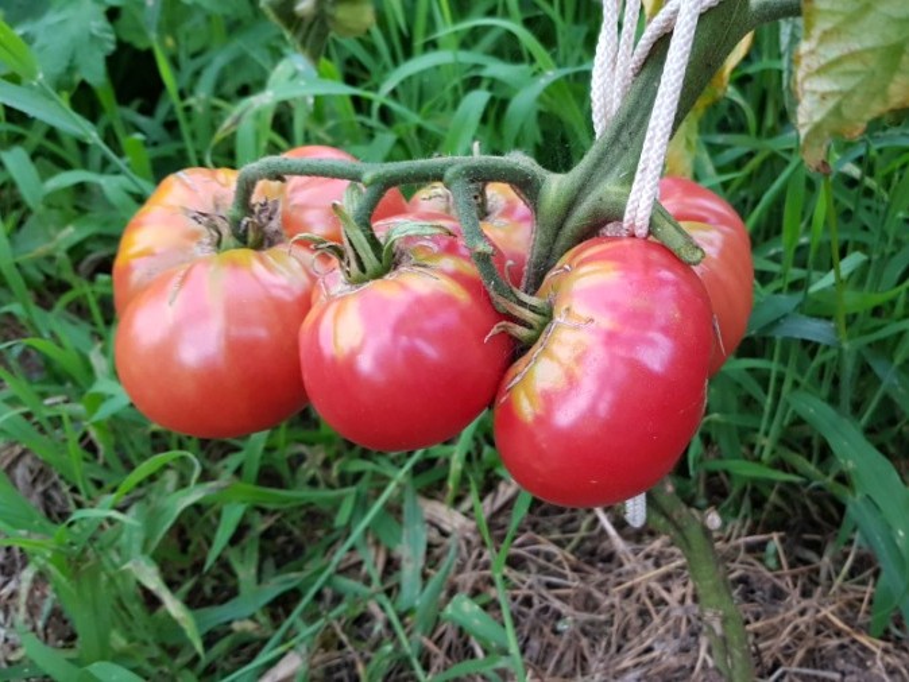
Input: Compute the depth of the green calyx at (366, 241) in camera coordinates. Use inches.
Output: 19.7 in
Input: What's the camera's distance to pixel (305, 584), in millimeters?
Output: 741 mm
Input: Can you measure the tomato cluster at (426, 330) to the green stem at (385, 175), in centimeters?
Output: 5.3 cm
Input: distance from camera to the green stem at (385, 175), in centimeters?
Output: 49.5 cm
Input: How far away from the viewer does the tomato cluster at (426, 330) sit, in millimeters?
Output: 488 mm
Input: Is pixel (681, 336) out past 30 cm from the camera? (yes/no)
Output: yes
